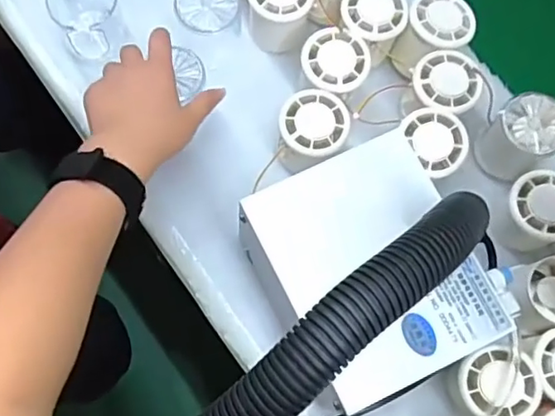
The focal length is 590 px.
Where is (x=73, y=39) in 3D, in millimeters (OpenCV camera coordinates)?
(-186, -153, 533)

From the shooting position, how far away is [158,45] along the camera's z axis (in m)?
0.454

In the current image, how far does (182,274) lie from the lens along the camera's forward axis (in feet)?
1.596

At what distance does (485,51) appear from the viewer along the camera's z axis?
715 mm

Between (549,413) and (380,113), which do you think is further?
(380,113)

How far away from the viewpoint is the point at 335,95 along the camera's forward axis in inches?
18.95

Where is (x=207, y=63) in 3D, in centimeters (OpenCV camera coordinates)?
(-6.4, -13.1, 53.6)

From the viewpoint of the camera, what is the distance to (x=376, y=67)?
1.782 ft

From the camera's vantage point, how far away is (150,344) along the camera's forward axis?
3.907 ft

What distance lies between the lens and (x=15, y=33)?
548mm

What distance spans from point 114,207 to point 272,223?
105mm

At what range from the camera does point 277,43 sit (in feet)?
1.779

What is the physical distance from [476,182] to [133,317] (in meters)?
0.857

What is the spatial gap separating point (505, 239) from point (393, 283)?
0.290 meters

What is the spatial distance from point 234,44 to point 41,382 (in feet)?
1.164

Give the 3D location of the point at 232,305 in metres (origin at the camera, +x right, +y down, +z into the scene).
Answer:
(-0.038, 0.081, 0.482)

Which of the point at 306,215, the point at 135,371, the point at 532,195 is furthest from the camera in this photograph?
the point at 135,371

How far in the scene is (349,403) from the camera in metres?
0.453

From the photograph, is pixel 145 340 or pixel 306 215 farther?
pixel 145 340

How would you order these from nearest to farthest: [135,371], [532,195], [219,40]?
1. [532,195]
2. [219,40]
3. [135,371]

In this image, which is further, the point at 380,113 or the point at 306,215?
the point at 380,113

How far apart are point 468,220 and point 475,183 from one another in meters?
0.220

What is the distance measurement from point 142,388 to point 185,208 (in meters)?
0.771
